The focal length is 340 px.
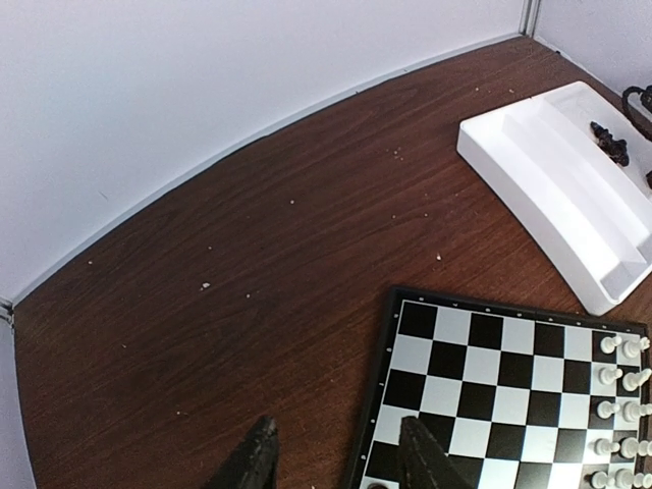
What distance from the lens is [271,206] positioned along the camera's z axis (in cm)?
40.3

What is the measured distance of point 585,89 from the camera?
39.3 centimetres

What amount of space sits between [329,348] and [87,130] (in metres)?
0.396

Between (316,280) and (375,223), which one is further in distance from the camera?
(375,223)

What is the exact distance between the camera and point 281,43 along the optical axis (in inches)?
15.64

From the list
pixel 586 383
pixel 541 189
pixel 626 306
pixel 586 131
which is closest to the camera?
pixel 586 383

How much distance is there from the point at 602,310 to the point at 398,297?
0.208 metres

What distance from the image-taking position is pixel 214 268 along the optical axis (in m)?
0.372

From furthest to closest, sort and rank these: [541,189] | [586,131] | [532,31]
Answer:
[532,31] → [586,131] → [541,189]

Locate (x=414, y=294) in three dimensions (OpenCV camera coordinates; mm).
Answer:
(73, 37, 308)

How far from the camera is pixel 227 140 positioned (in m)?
0.471

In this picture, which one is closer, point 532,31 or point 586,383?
point 586,383

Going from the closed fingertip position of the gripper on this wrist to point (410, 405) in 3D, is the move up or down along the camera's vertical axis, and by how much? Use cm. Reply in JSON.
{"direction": "down", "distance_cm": 7.3}

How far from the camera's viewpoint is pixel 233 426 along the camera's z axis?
287 mm

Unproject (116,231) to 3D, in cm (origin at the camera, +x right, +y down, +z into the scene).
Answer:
(-31.6, -3.3, 42.8)

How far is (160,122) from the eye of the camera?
1.288 ft

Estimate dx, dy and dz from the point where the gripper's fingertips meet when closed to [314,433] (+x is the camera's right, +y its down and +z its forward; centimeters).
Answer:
(-1.9, 10.6, 18.2)

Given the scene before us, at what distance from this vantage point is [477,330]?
0.283m

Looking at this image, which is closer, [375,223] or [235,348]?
[235,348]

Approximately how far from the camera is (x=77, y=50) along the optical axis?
0.863ft

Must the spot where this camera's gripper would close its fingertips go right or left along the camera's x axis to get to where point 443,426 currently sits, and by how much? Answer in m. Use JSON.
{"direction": "right", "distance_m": 0.088}

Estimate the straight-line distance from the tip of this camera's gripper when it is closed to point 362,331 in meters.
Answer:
0.225

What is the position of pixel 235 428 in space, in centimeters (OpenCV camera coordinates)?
(-9.3, 16.3, 28.5)

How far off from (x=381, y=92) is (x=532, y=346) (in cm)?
41.0

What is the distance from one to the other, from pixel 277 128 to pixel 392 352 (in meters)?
0.356

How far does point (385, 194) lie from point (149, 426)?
14.46 inches

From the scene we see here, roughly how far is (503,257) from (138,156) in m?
0.476
